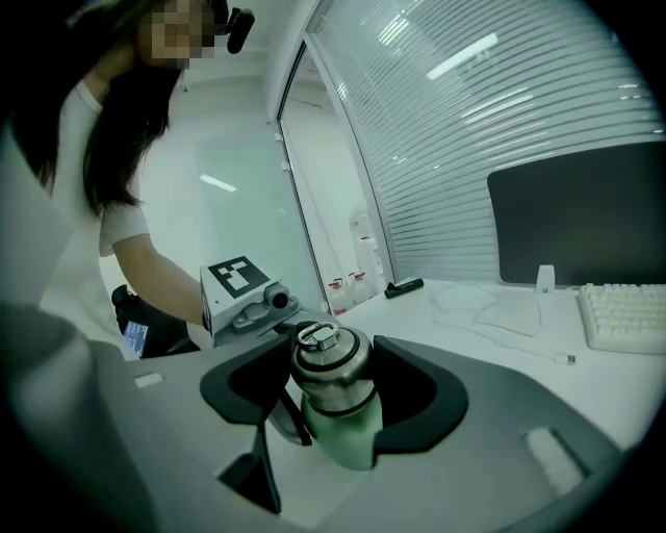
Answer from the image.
What's the camera's distance to point (458, 135)?
[a] 25 centimetres
[b] 39 centimetres
[c] 16 centimetres
[d] 11 centimetres
=> [a] 25 centimetres
Guess how far point (343, 228) is from the lens.
[a] 179 centimetres
[b] 90 centimetres
=> [a] 179 centimetres
Which would the camera see as farther away: point (468, 174) or point (318, 219)?
[a] point (318, 219)
[b] point (468, 174)
=> [a] point (318, 219)
how much deeper in the frame is point (340, 184) than point (259, 330)
[a] 164 centimetres
[b] 68 centimetres
[c] 105 centimetres
[d] 43 centimetres
=> [a] 164 centimetres
i need the depth for point (364, 248)
[a] 271 centimetres
[b] 415 centimetres
[c] 177 centimetres
=> [c] 177 centimetres
If you measured straight from point (458, 135) to point (259, 330) with a ruler, what would you get?
[a] 32 centimetres
[b] 53 centimetres
=> [b] 53 centimetres
What's the straight distance from point (340, 184) over to point (343, 228)?
[a] 54 centimetres
[b] 28 centimetres
=> [a] 54 centimetres
